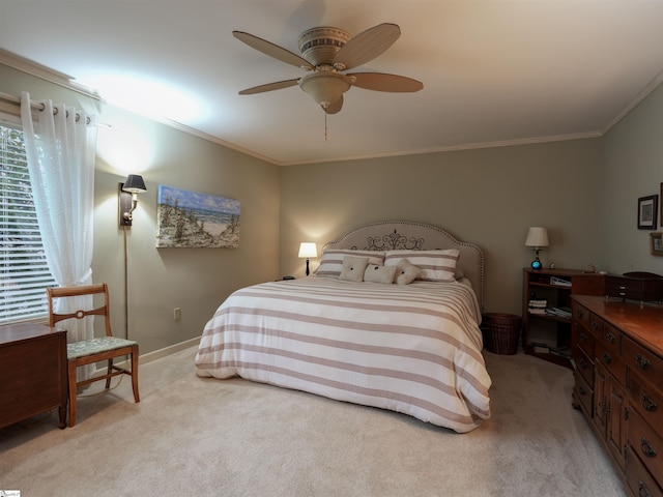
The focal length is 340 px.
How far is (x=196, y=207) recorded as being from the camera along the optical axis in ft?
12.7

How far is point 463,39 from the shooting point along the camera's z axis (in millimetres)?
2102

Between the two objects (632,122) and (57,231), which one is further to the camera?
(632,122)

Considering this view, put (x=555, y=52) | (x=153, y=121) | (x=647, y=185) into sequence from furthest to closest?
(x=153, y=121), (x=647, y=185), (x=555, y=52)

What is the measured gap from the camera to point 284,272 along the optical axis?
552cm

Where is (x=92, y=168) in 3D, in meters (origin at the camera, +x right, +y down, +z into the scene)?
(-1.94, -0.65, 2.76)

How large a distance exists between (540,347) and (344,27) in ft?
12.0

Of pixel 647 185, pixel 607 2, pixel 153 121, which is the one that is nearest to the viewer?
pixel 607 2

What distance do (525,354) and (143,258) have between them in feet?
13.6

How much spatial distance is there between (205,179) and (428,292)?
113 inches

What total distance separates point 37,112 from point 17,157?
36 cm

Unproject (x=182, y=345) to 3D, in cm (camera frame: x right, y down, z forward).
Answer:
(-166, 108, 380)

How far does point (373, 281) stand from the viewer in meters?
3.81

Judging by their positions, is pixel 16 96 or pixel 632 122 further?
pixel 632 122

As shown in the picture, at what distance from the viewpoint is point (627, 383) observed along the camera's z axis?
159cm

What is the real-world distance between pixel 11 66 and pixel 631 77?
4494 mm

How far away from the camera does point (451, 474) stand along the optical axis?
69.4 inches

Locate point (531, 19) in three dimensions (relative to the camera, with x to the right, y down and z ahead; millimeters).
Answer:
(1117, -1279, 1896)

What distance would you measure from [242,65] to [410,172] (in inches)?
111

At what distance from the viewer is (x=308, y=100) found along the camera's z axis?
3.03 m

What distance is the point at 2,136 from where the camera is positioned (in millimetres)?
2395

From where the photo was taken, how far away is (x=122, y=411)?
2395 millimetres

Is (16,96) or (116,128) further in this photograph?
(116,128)
